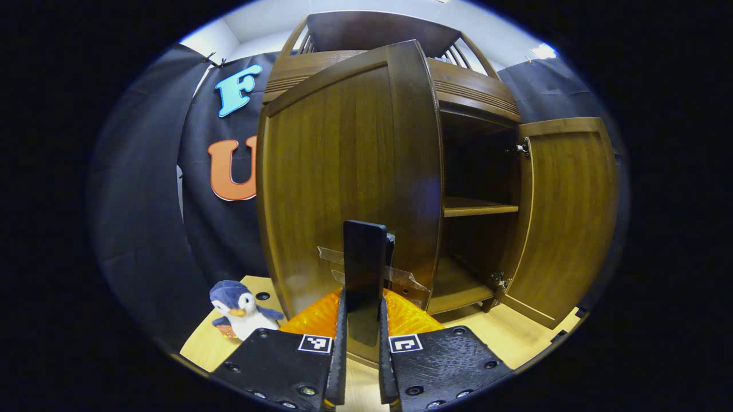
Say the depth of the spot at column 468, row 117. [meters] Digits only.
0.275
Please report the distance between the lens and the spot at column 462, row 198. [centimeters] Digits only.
47.5
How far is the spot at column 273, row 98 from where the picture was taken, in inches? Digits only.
8.7
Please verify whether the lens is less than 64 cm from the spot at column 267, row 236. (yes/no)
Yes
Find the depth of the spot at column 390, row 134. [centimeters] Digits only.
13.7
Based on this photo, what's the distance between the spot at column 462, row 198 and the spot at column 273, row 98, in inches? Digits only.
20.9
